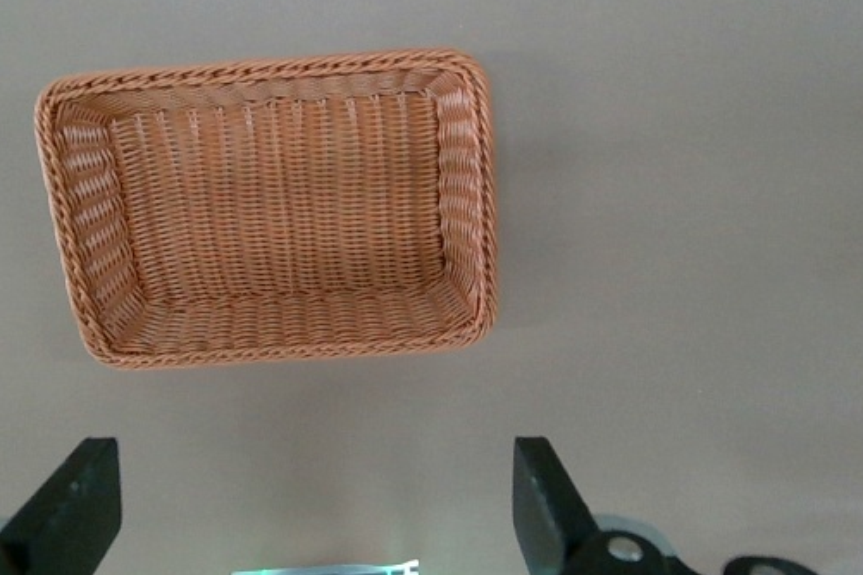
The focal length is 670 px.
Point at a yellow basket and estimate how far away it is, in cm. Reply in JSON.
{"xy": [295, 209], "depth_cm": 57.9}
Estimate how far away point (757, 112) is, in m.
0.56
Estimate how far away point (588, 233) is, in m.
0.59
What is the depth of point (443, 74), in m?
0.51
